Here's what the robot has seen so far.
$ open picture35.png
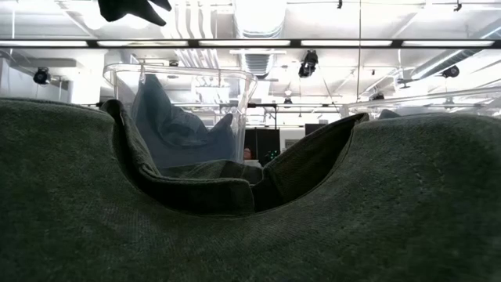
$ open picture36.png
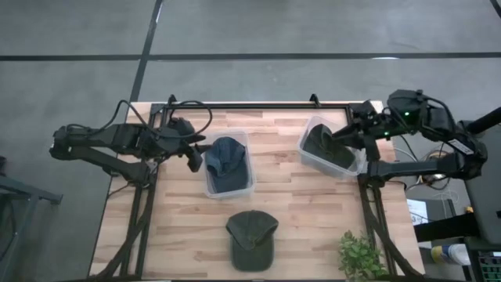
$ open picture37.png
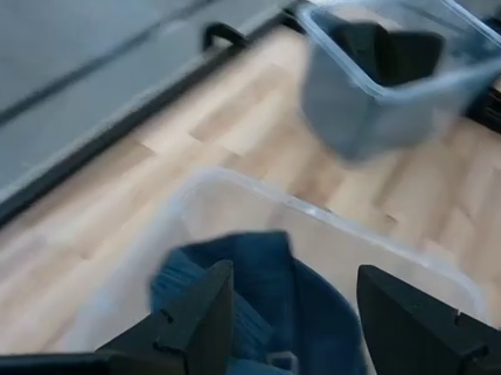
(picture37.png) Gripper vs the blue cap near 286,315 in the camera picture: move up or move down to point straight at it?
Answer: down
